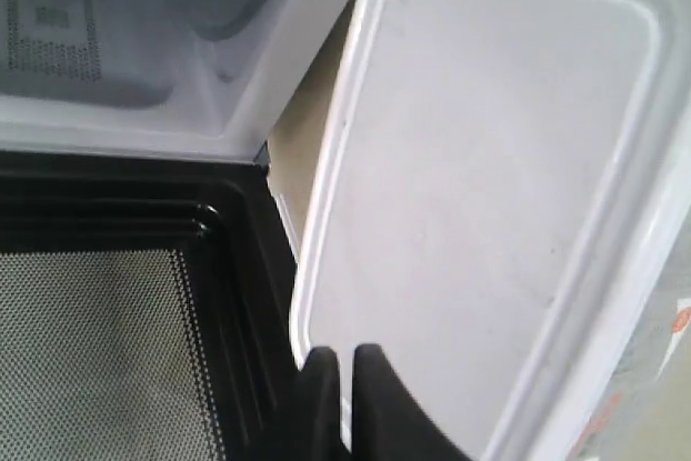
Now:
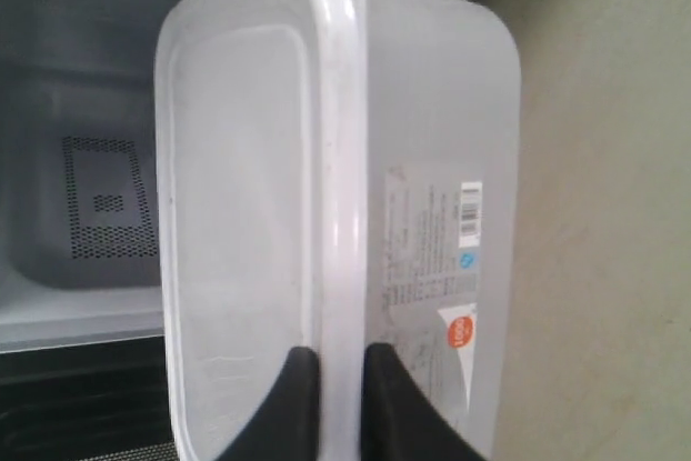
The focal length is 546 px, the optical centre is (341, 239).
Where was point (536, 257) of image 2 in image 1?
hidden
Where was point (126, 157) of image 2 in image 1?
out of view
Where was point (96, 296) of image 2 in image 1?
[28, 107]
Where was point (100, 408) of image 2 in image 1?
[27, 218]
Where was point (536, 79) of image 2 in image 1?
out of view
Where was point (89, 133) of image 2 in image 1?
out of view
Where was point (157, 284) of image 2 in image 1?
[96, 108]
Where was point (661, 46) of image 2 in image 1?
out of view
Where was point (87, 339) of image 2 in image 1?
[16, 149]
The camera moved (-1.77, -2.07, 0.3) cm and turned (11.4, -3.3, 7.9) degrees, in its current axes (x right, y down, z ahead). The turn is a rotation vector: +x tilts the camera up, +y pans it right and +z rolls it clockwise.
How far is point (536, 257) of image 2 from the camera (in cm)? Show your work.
Same point in image 1: hidden, so can't triangulate
Depth: about 24.8 cm
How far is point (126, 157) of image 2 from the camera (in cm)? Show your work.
Same point in image 1: out of view, so can't triangulate
Depth: about 46.7 cm
